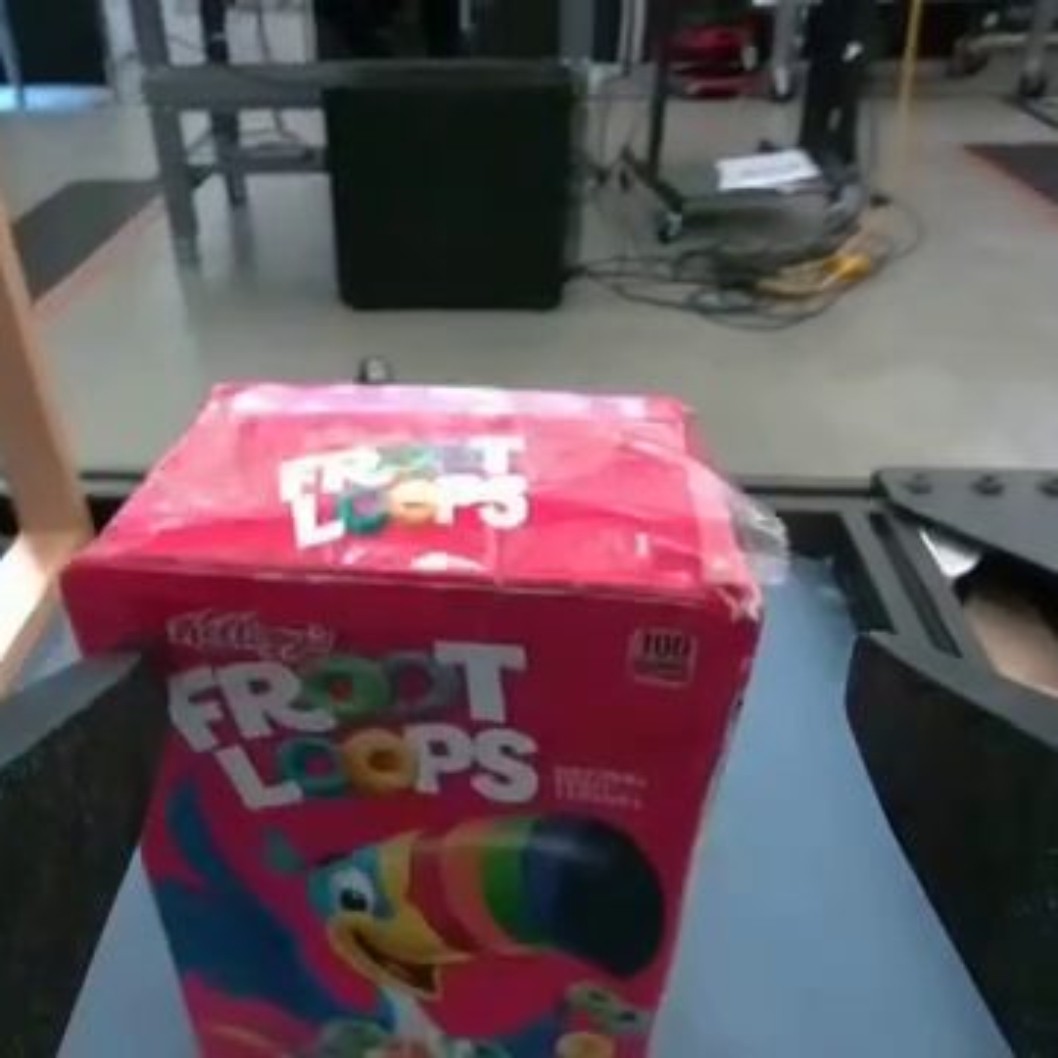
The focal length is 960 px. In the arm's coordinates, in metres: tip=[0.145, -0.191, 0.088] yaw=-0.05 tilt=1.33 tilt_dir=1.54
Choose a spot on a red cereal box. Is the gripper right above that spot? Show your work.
Red cereal box: at (442, 706)
Going straight down, the gripper lands at: (532, 683)
Error right in the picture ≈ -0.011 m
Error up in the picture ≈ -0.006 m
Picture right, in the arm's axes = (cos(yaw), sin(yaw)) = (cos(-0.05), sin(-0.05)) = (0.999, -0.050)
Picture up, in the arm's axes = (-sin(yaw), cos(yaw)) = (0.050, 0.999)
Move = error right × picture right + error up × picture up = -0.011 × (0.999, -0.050) + (-0.006) × (0.050, 0.999) = (-0.011, -0.005) m
Target = tip + move = (0.145, -0.191) + (-0.011, -0.005) = (0.134, -0.196) m
Distance to move = √((-0.011)² + (-0.005)²) = 0.012 m
Lined up (within 0.02 m)? 0.012 < 0.02, so yes
